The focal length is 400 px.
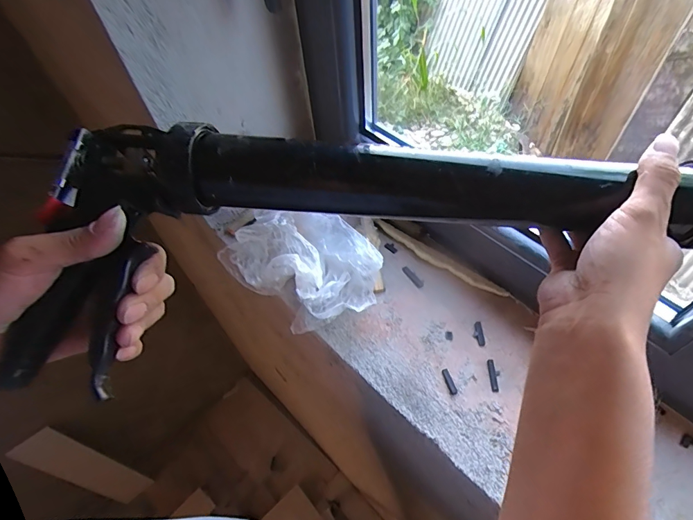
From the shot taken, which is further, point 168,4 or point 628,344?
point 168,4

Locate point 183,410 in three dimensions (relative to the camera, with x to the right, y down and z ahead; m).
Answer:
(-0.885, 0.832, 2.304)

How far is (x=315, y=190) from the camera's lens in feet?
0.938

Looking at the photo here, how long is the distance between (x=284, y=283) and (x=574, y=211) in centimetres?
41.0

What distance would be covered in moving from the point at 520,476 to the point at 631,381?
9.3 cm

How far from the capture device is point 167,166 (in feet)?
0.989

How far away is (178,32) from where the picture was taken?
0.485 meters

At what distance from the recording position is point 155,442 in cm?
238.6

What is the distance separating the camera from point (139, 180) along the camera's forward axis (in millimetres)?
312

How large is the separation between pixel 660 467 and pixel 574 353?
1.104 ft

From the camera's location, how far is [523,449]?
24.2 centimetres

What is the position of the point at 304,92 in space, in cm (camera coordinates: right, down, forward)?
(-6.4, -27.0, 64.9)

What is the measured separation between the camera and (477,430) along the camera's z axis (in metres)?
0.454

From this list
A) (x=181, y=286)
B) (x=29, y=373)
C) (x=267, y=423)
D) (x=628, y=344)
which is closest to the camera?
(x=628, y=344)

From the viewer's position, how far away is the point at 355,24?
0.508 m

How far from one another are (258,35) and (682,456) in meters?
0.735

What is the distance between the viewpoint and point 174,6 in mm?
464

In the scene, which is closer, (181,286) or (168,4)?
(168,4)

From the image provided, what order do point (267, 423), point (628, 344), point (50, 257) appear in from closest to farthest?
point (628, 344), point (50, 257), point (267, 423)

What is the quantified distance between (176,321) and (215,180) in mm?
1482

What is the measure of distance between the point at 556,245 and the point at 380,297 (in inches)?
12.05

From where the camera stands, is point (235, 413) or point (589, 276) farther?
point (235, 413)

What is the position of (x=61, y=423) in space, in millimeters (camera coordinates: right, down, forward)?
(-1169, 680, 1778)
